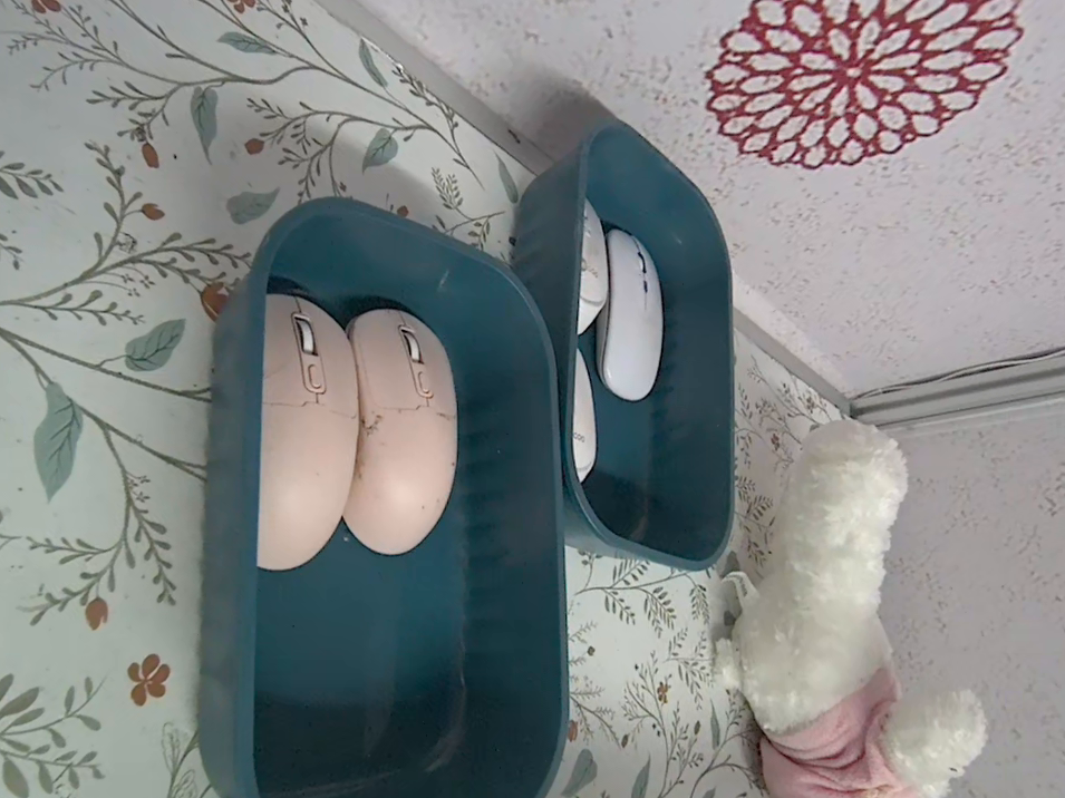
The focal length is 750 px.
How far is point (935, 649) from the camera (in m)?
0.77
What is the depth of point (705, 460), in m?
0.50
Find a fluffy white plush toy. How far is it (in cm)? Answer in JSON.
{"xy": [864, 749], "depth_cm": 48.4}
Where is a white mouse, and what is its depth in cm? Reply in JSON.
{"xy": [633, 284], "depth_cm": 51.5}
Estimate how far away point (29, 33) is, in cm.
29.3
